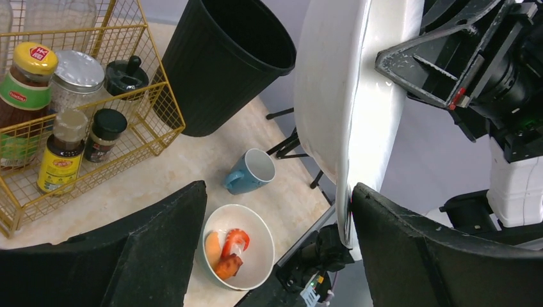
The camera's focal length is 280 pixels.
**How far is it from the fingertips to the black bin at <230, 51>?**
Approximately 36.0 centimetres.

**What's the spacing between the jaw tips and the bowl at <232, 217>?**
Approximately 42.7 centimetres.

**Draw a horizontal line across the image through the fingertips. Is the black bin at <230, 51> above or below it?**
Above.

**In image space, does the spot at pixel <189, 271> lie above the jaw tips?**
No.

